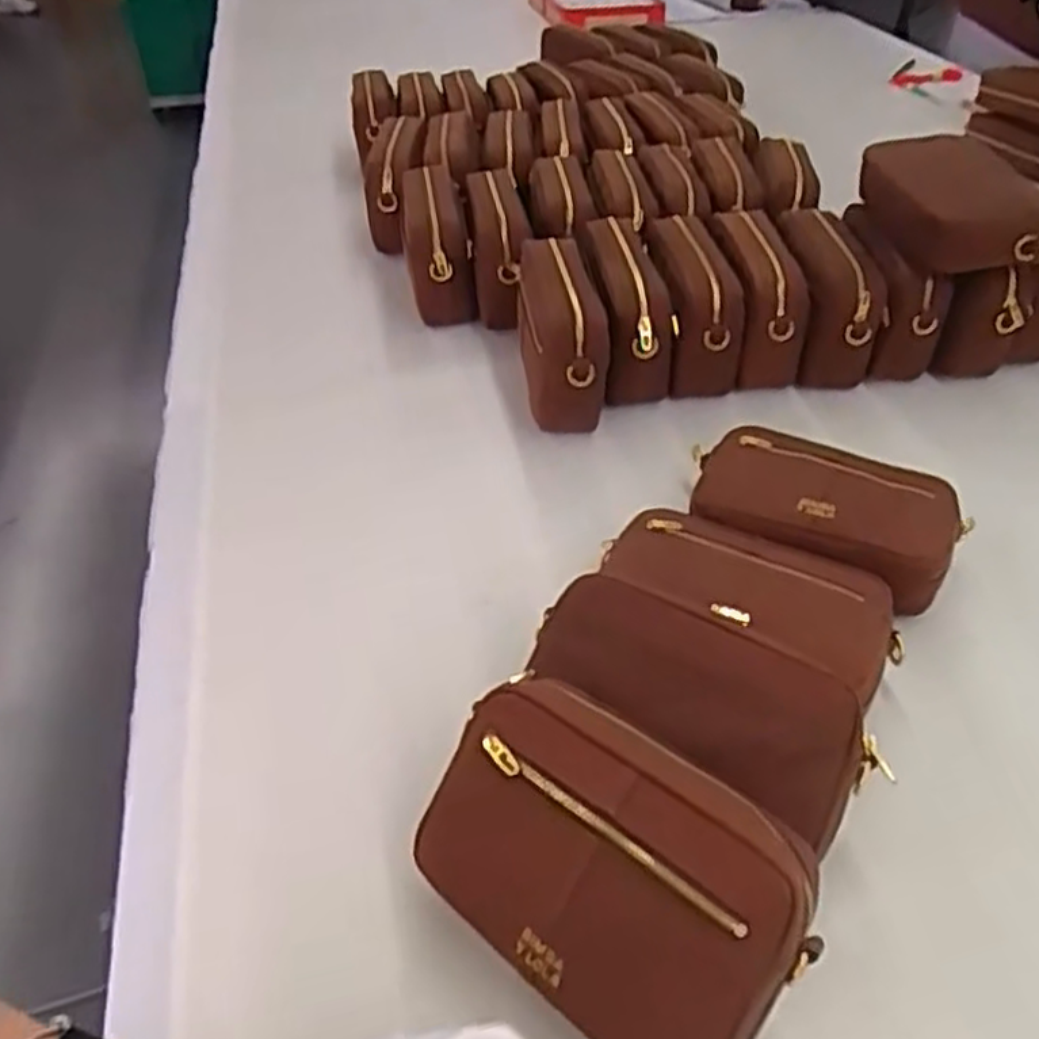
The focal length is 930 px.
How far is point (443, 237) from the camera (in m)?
1.027
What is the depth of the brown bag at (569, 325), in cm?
89.2
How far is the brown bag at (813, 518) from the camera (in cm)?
73.6
